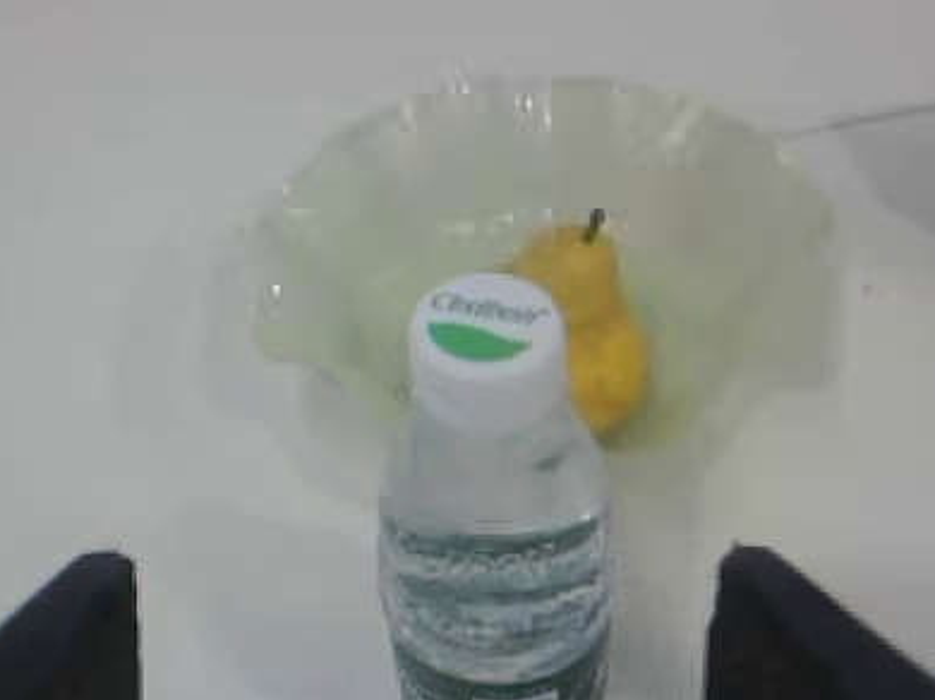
is the white cap over 0.5 in wide
(Y/N)
Y
What's the distance to the bottle from the camera position? No need to be exact. Reply in plain English.
It's roughly 10 in from the lens.
